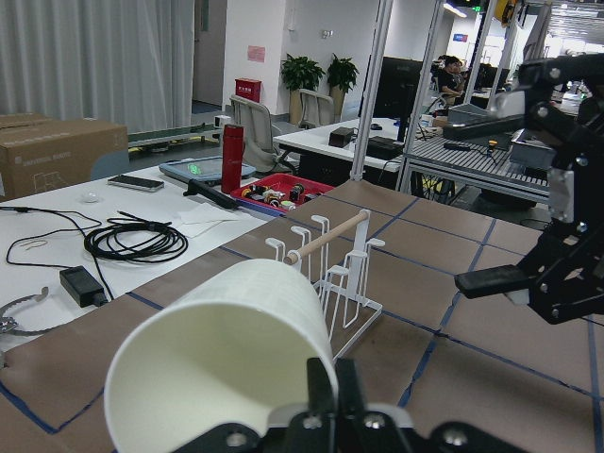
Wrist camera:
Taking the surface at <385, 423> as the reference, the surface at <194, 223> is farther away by 1.1 m.
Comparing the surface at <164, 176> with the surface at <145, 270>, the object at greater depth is the surface at <164, 176>.
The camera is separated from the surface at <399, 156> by 2.2 m.
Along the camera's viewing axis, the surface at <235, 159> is 1.4 m out.
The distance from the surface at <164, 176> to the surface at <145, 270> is 0.7 m.
